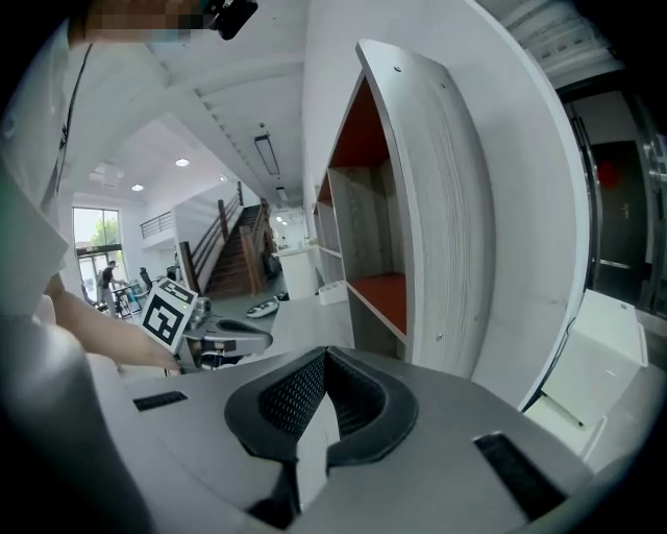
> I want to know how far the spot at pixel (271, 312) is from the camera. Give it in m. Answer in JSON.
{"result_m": 1.86}
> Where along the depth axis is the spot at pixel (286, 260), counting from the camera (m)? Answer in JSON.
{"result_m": 1.63}
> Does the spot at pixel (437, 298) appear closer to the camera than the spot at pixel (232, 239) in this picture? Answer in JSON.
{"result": true}
